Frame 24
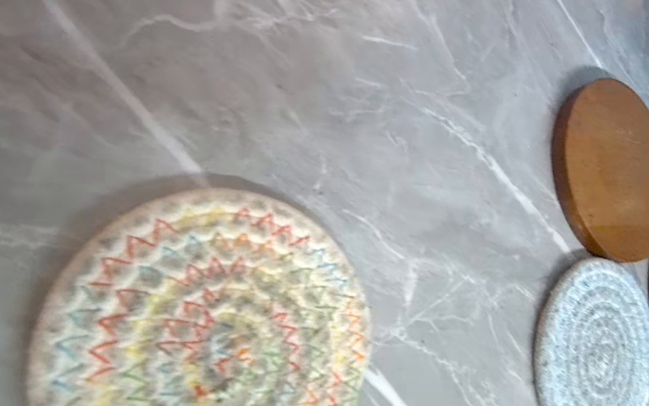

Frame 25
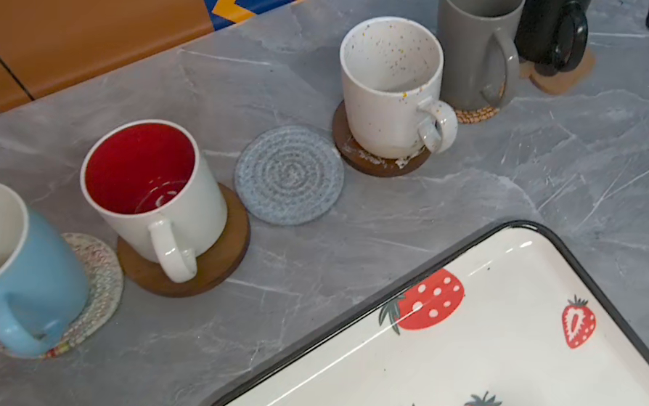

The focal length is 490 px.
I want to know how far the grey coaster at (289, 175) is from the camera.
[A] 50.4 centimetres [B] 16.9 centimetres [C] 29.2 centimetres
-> [A] 50.4 centimetres
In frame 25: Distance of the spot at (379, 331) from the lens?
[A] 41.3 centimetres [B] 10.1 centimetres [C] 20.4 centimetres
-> [A] 41.3 centimetres
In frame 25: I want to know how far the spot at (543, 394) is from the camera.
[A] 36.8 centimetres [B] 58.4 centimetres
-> [A] 36.8 centimetres
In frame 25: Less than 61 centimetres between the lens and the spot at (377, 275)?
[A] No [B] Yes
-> [B] Yes
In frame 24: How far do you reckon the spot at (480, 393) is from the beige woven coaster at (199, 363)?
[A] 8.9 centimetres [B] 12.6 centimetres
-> [B] 12.6 centimetres
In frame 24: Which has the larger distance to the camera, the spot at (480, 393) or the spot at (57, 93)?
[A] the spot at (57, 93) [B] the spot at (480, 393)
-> [B] the spot at (480, 393)
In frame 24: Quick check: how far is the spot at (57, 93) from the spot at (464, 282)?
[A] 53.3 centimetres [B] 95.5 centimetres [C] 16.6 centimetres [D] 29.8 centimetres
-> [C] 16.6 centimetres
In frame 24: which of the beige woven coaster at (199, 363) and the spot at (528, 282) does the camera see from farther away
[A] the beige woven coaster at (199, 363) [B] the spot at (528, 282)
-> [B] the spot at (528, 282)
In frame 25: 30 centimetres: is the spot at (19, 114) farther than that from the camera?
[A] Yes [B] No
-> [A] Yes
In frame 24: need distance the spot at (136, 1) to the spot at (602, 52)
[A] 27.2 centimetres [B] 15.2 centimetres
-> [A] 27.2 centimetres
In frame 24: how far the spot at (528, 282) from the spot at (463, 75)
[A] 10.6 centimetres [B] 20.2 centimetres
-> [A] 10.6 centimetres
